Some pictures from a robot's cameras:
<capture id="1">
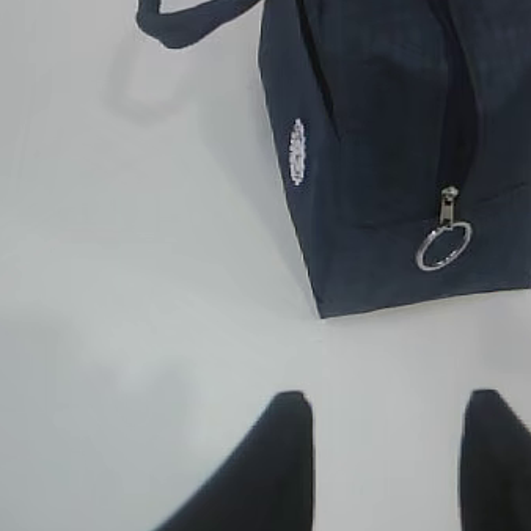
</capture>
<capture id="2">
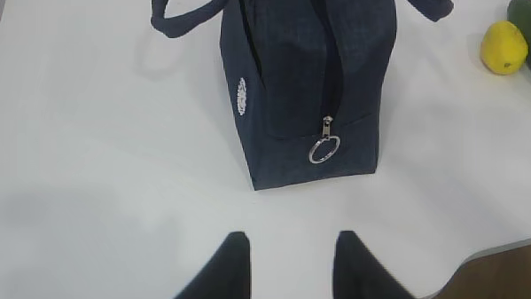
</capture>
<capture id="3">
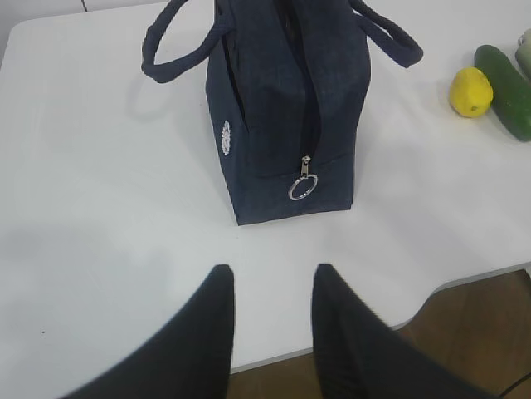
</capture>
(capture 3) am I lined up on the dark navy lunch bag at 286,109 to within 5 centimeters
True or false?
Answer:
True.
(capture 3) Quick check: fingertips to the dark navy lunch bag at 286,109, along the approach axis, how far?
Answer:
20.6 centimeters.
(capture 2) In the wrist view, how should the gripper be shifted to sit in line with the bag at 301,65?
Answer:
Move 0.9 centimeters to the right and 2.1 centimeters up.
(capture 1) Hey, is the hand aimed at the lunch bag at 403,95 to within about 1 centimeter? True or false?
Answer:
False.
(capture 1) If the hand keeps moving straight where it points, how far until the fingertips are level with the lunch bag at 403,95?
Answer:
I'd say 20.4 centimeters.
